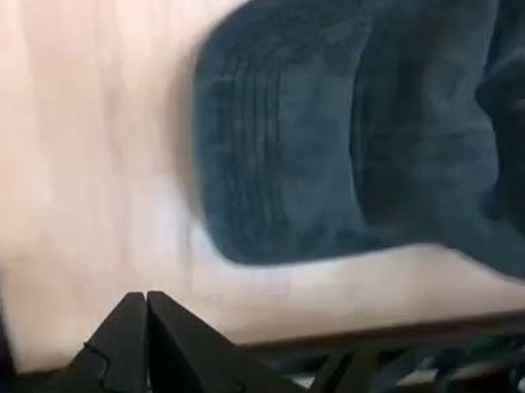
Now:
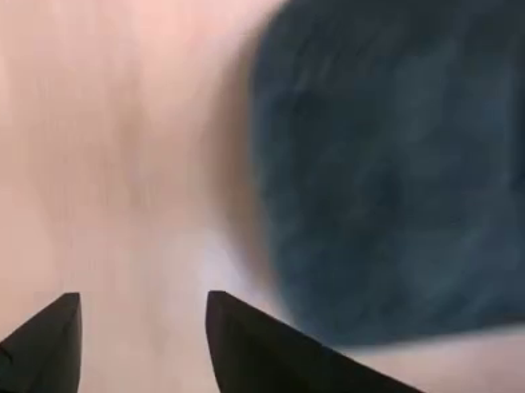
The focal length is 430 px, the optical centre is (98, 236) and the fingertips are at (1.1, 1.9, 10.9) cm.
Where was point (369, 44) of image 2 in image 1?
[271, 54]
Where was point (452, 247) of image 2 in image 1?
[312, 192]
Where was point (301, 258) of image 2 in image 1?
[218, 195]
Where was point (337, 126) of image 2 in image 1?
[244, 108]
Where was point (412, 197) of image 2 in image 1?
[288, 159]
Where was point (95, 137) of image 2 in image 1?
[89, 105]
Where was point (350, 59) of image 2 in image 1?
[257, 63]
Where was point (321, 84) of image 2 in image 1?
[237, 78]
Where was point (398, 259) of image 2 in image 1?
[279, 198]
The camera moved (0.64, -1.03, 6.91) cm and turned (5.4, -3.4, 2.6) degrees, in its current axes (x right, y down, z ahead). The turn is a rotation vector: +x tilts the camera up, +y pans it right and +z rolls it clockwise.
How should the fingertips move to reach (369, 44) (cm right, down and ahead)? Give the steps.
Match in image 1: (271, 54)
Lens distortion: small
Without the rotation = (271, 54) rotated by (-5.4, 3.4, -2.6) degrees = (287, 88)
Disparity in x = 287 - 369 = -82 px
Pixels from centre = 287 - 98 = 189 px
Depth = (focal length * move right - pixels from centre * move ahead) / disparity = (430 * 0.64 - 189 * 6.91) / (-82) = (275.2 - 1305.99) / (-82) = -1030.79 / (-82) = 12.6 cm
Right of the camera: about 8.0 cm
Down from the camera: about -5.8 cm
Offset = (right, down, depth) - fingertips = (8.0, -5.8, 12.6) - (1.1, 1.9, 10.9) = (6.9, -7.7, 1.7) cm
Would closing now pinch that exact spot? no
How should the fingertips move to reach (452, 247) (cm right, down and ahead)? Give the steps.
Match in image 1: (312, 192)
Lens distortion: small
Without the rotation = (312, 192) rotated by (-5.4, 3.4, -2.6) degrees = (342, 221)
Disparity in x = 342 - 452 = -110 px
Pixels from centre = 342 - 98 = 244 px
Depth = (focal length * move right - pixels from centre * move ahead) / disparity = (430 * 0.64 - 244 * 6.91) / (-110) = (275.2 - 1686.04) / (-110) = -1410.84 / (-110) = 12.8 cm
Right of the camera: about 10.7 cm
Down from the camera: about 0.3 cm
Offset = (right, down, depth) - fingertips = (10.7, 0.3, 12.8) - (1.1, 1.9, 10.9) = (9.6, -1.6, 1.9) cm
Would closing now pinch that exact spot? no
